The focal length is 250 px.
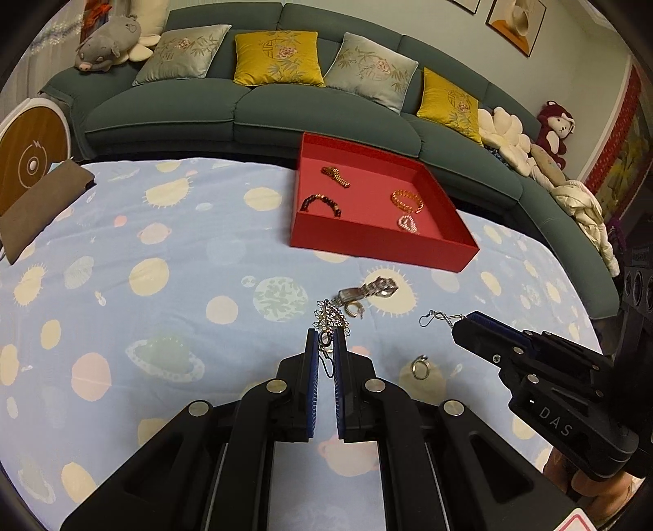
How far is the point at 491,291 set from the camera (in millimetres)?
322

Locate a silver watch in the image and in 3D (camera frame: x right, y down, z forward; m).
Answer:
(369, 290), at (0.042, 0.016, 0.254)

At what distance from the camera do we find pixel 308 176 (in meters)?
0.378

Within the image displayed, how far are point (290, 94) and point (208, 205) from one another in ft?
2.566

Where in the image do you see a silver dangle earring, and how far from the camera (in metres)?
[329, 321], 0.137 metres

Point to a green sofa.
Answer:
[245, 114]

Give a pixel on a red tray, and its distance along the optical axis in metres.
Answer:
(380,247), 0.278 metres

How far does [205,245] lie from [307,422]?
228 millimetres

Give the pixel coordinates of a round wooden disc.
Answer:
[29,155]

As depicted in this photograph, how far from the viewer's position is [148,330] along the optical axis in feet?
0.564

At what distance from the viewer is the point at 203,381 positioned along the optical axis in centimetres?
16.3

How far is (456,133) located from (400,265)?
1.153 meters

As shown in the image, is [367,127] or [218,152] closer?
[367,127]

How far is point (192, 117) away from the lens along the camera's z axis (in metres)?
0.651

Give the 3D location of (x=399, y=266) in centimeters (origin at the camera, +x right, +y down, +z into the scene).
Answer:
(8.6, -0.9, 29.8)

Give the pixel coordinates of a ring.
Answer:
(420, 366)

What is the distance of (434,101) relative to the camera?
1018 millimetres

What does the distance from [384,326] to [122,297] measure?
0.841 feet

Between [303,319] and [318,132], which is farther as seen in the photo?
[318,132]

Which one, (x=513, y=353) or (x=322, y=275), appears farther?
(x=322, y=275)

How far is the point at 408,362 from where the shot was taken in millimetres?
220

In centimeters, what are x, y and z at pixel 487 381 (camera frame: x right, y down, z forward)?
(17.8, 11.9, 22.2)

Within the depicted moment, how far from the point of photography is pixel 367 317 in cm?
24.1
